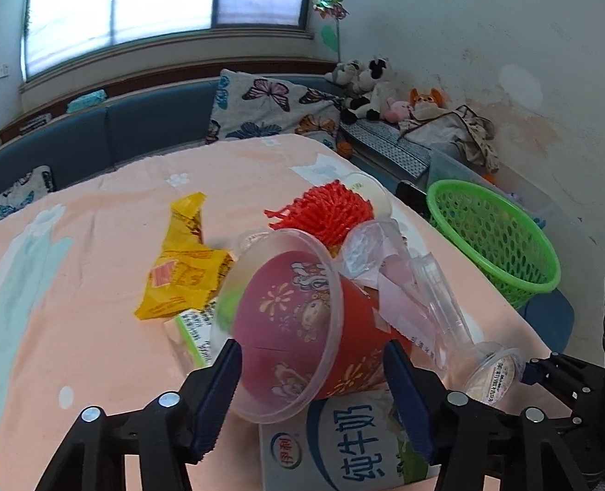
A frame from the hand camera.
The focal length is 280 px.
Query: Is the camera closer to the spot at pixel [456, 184] than to the spot at pixel [490, 330]? (Y/N)
Result: N
Query: Find the distance between the spot at pixel [504, 265] and the camera. Answer in a sentence.
Result: As far as I can tell, the spot at pixel [504, 265] is 47.0 centimetres from the camera.
Query: Say the depth of the spot at pixel [447, 113]. Answer in a sentence.
Result: The spot at pixel [447, 113] lies at roughly 93.4 centimetres from the camera.
